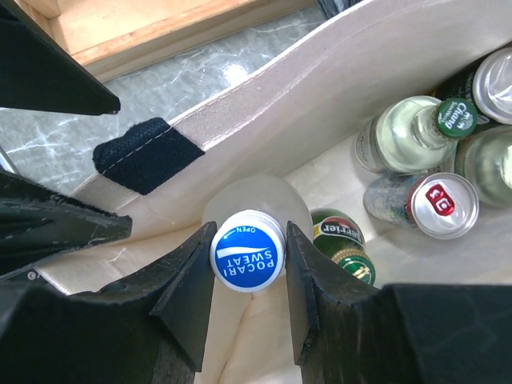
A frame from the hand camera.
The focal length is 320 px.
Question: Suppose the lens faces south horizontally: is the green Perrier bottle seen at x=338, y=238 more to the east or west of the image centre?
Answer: west

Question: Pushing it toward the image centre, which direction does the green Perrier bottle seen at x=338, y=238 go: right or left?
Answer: left

